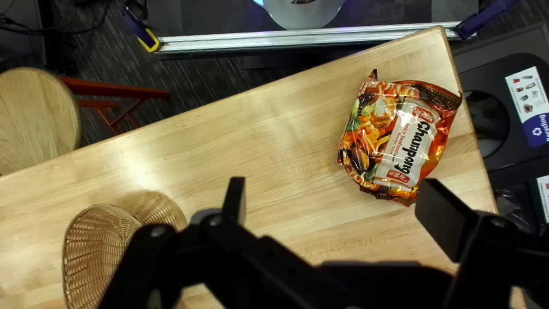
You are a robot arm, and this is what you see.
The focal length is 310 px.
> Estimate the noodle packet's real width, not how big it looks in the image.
12.9 cm.
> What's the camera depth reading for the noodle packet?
41.2 cm.
